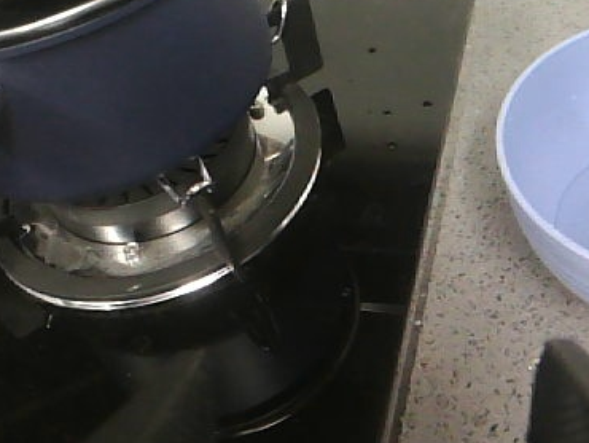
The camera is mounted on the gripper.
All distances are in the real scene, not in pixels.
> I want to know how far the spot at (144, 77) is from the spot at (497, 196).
17.7 cm
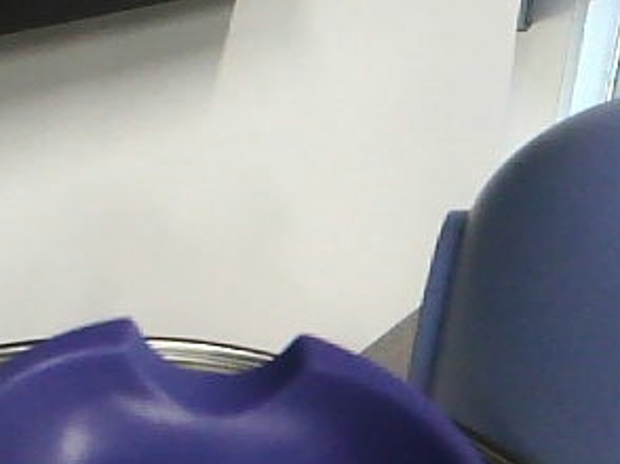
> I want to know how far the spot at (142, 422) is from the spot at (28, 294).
34.3 cm
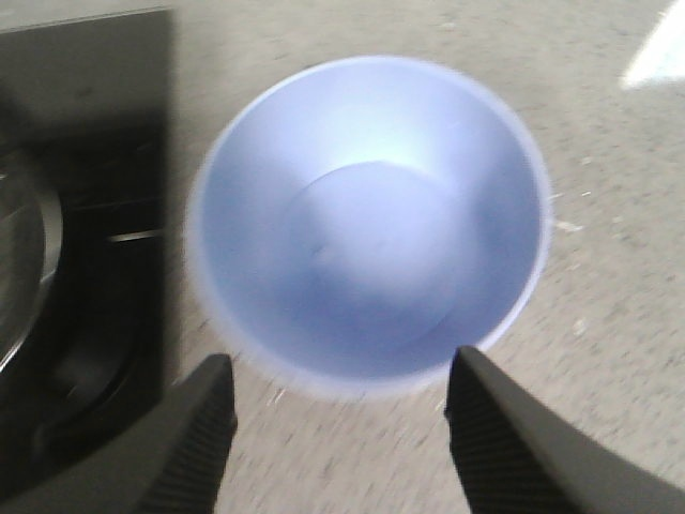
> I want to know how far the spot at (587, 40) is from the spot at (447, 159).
15.1 cm
